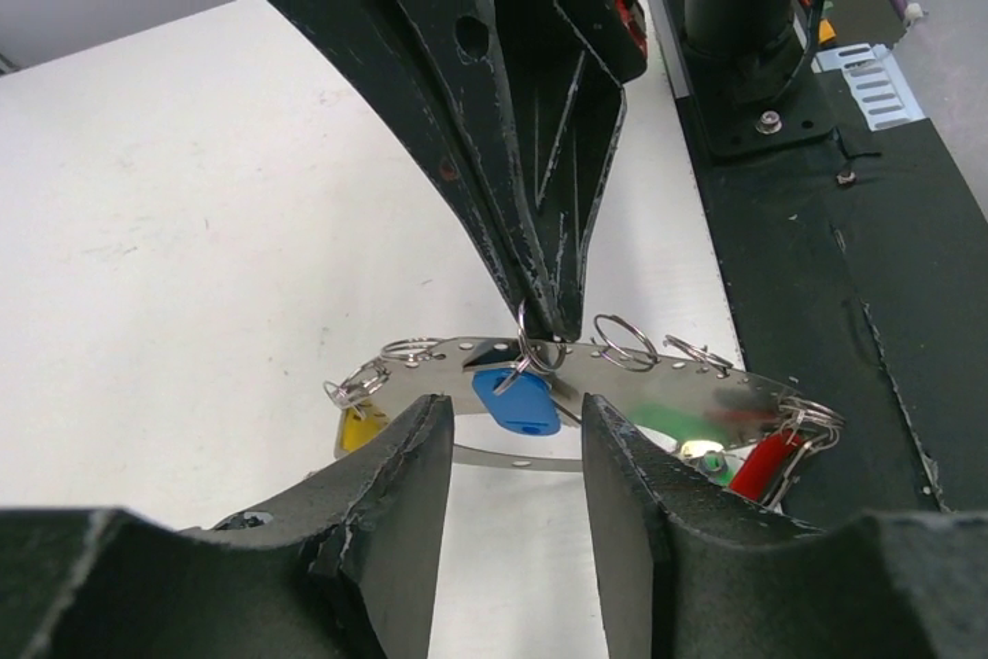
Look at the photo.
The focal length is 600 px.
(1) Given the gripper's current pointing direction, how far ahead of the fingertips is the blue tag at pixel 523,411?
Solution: 20 mm
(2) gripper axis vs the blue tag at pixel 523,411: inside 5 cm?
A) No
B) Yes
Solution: B
